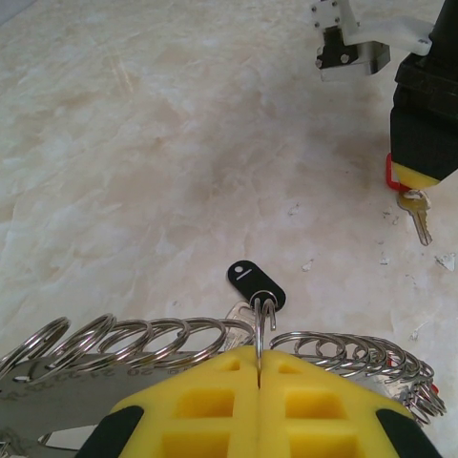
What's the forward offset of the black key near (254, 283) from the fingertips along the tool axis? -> The black key near (254, 283): 0.144 m.
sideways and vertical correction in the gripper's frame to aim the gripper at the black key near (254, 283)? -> Go 0.004 m to the left and 0.071 m down.
